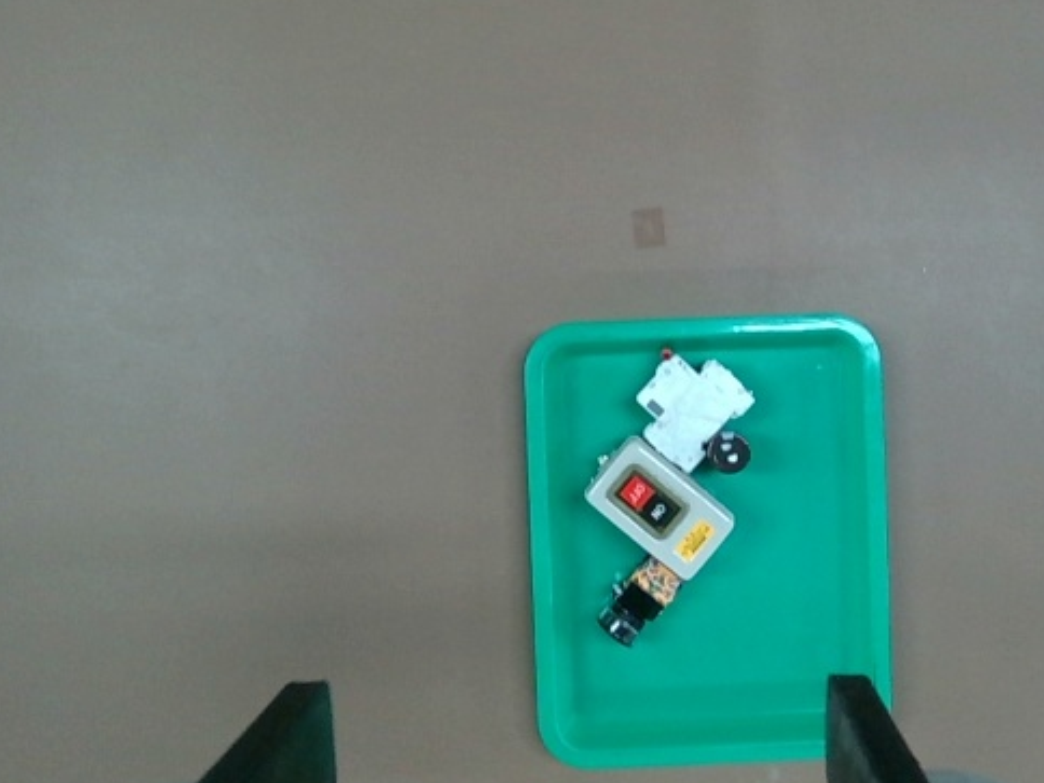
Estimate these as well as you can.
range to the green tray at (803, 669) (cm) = 64.4
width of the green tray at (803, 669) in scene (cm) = 26.4
